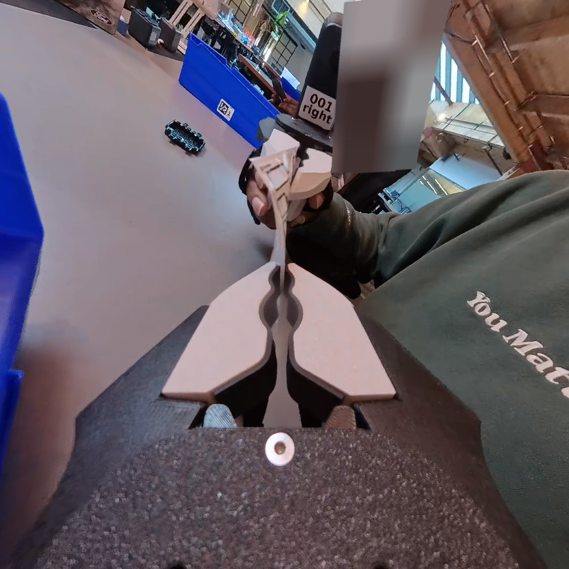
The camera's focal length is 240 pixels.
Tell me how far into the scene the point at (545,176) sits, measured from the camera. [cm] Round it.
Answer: 28 cm
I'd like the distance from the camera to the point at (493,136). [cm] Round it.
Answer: 472 cm
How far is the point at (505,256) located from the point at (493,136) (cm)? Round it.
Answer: 661 cm
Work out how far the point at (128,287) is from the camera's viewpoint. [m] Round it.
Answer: 0.17 m
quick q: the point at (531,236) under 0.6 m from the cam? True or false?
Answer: true
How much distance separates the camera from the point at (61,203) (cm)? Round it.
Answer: 18 cm
